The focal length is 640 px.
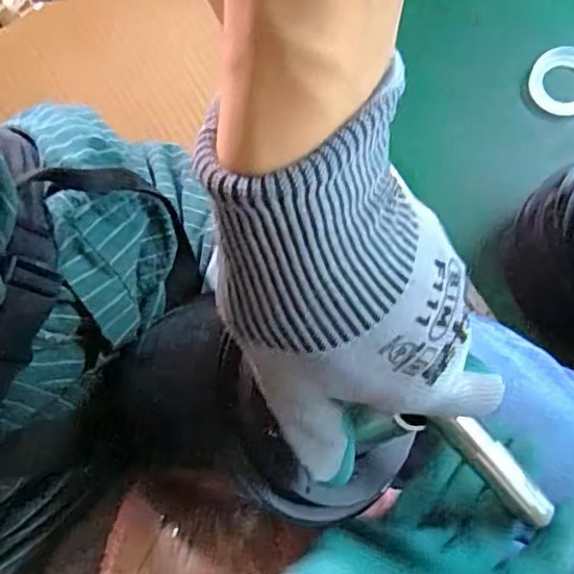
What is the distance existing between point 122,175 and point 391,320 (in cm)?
24.3

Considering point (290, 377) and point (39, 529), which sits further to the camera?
point (39, 529)

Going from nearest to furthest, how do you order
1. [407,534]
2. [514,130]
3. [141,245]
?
[407,534], [141,245], [514,130]

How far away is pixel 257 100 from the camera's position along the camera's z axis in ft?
0.50

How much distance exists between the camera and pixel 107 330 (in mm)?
395

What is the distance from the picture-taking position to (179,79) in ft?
1.99

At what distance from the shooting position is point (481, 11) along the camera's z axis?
577 millimetres

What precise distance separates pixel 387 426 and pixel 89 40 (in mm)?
513

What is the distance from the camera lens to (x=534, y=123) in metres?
0.54

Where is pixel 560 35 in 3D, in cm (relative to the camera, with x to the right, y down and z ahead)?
(24.0, -21.9, 55.1)

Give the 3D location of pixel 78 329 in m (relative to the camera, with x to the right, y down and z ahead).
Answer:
(-0.124, 0.026, 0.392)

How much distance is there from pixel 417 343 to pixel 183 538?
0.22 meters

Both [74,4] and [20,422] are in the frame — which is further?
[74,4]

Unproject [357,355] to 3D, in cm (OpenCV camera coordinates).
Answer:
(2.4, 2.3, 20.8)

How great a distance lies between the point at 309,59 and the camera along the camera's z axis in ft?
0.48

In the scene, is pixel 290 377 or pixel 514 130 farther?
pixel 514 130

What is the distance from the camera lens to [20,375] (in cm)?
37.0

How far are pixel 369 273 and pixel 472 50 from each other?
1.485 ft

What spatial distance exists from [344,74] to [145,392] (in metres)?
0.30

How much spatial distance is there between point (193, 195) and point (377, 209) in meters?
0.28

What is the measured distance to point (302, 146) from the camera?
0.16 m

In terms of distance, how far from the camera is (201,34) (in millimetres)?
598

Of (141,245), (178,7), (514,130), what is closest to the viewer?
(141,245)
